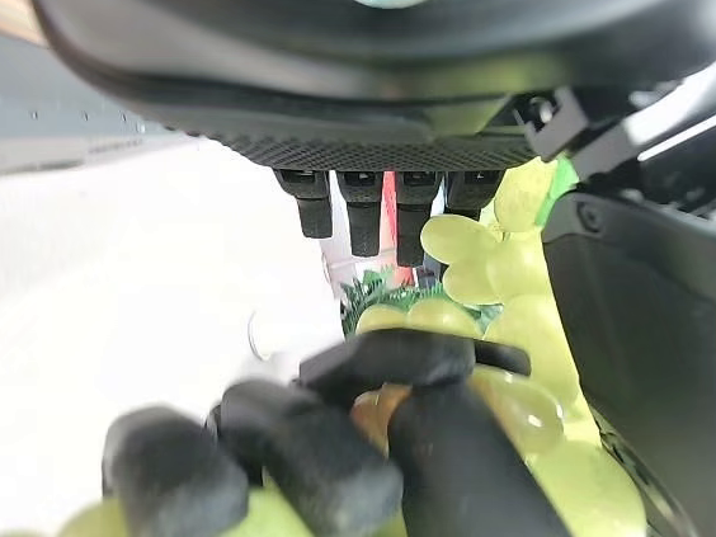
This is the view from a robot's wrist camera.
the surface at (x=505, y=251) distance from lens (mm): 133
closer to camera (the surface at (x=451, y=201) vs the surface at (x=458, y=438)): surface at (x=458, y=438)
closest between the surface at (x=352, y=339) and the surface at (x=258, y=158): surface at (x=258, y=158)
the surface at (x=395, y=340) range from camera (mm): 108
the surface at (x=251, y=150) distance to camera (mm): 80
